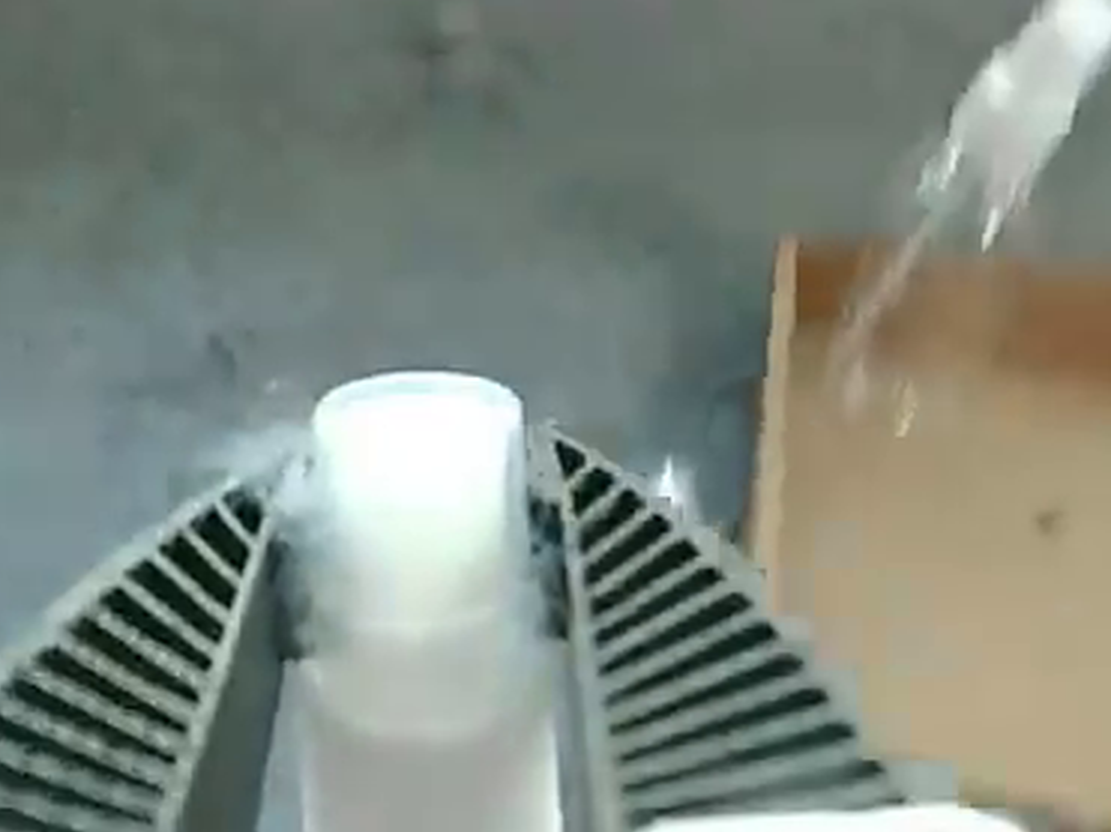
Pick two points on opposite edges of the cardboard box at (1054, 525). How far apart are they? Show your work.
Physical size: about 15.1 cm
Edges: (1026, 808), (1080, 272)
Size in the image = sqrt((1080 - 1026)^2 + (808 - 272)^2) = 539 px
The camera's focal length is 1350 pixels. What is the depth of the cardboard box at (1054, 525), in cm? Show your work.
Distance from the camera = focal length * physical size / size in the image = 1350 * 15.1 / 539 = 37.8 cm
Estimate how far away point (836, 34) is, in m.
0.509
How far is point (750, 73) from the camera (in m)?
0.500
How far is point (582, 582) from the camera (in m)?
0.107
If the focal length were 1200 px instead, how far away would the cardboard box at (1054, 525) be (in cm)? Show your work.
Distance from the camera = focal length * physical size / size in the image = 1200 * 15.1 / 539 = 33.6 cm
